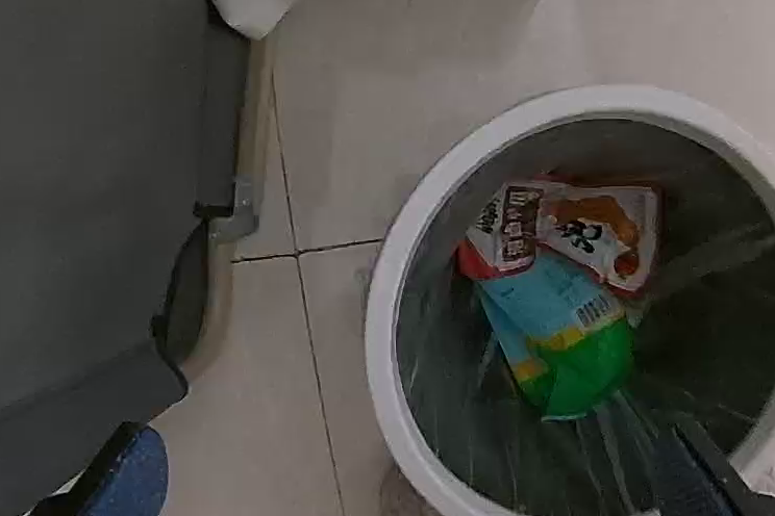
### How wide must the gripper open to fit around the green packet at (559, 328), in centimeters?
8.9 cm

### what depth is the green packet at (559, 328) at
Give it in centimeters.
43.4 cm

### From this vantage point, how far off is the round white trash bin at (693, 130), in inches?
11.4 in

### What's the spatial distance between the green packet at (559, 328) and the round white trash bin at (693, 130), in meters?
0.187 m

